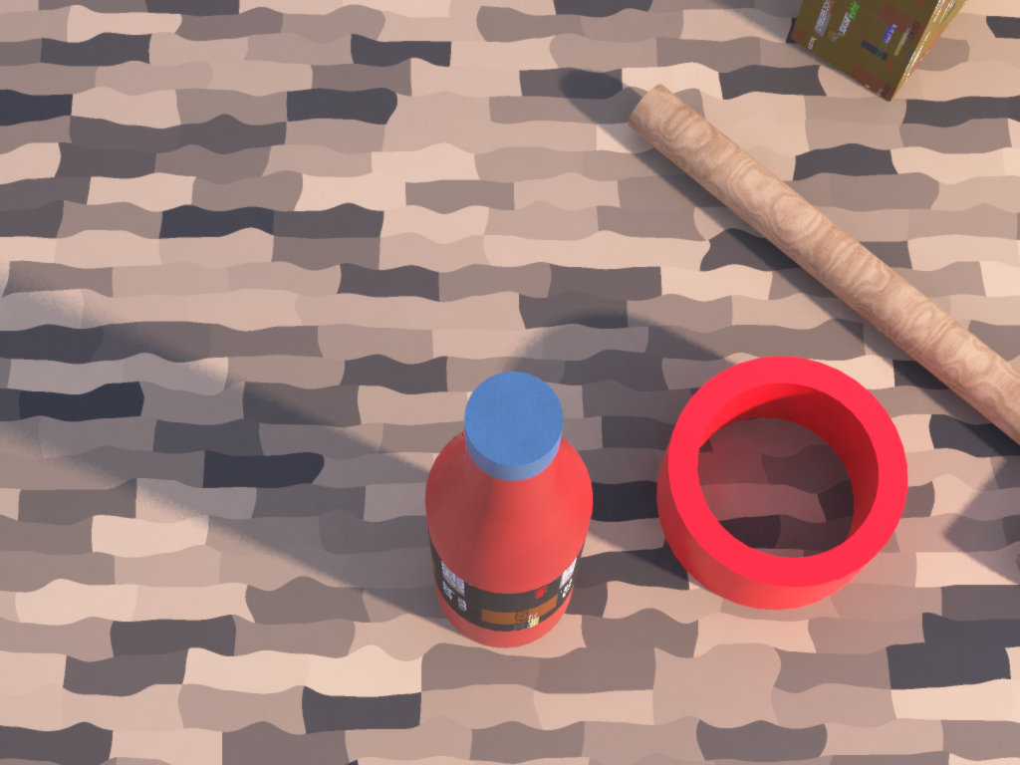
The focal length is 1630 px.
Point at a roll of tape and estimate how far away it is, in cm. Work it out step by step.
Pixel: (813, 409)
Endpoints: (688, 571), (868, 391)
Size in the image = sqrt((868 - 688)^2 + (571 - 391)^2) = 255 px
Physical size ≈ 10.9 cm
Distance = focal length * physical size / size in the image = 1630 * 10.9 / 255 = 69.7 cm
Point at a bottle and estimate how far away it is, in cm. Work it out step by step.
Pixel: (507, 514)
Endpoints: (426, 489), (587, 529)
Size in the image = sqrt((587 - 426)^2 + (529 - 489)^2) = 166 px
Physical size ≈ 5.9 cm
Distance = focal length * physical size / size in the image = 1630 * 5.9 / 166 = 57.9 cm
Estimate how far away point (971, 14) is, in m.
0.809
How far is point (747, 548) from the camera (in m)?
0.669
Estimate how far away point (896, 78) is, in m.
0.772
